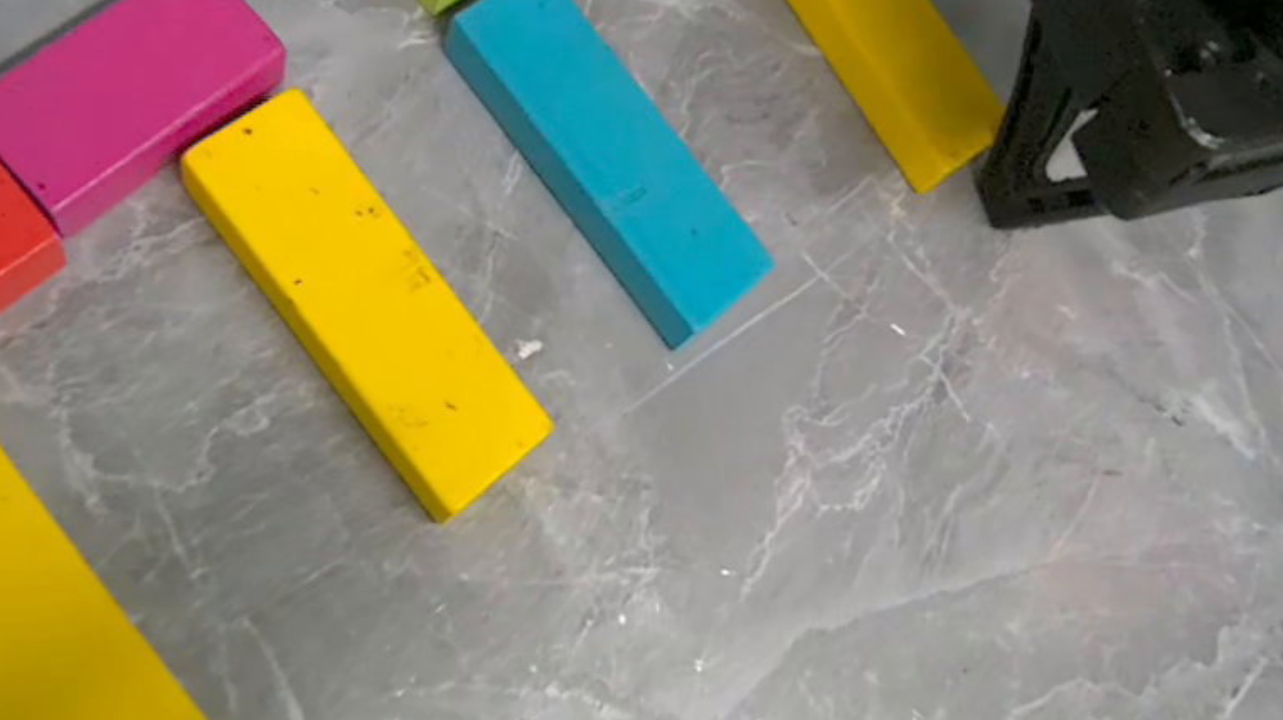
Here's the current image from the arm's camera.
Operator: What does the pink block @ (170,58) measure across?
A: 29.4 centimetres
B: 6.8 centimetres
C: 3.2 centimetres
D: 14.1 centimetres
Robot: C
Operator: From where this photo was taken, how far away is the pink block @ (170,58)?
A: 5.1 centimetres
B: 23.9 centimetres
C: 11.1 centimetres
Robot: B
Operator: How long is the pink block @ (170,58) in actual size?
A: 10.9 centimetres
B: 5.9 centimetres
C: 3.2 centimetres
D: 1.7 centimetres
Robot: B
